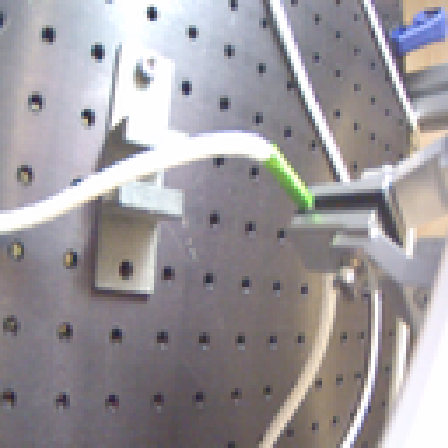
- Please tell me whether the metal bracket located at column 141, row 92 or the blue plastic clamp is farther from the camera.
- The blue plastic clamp.
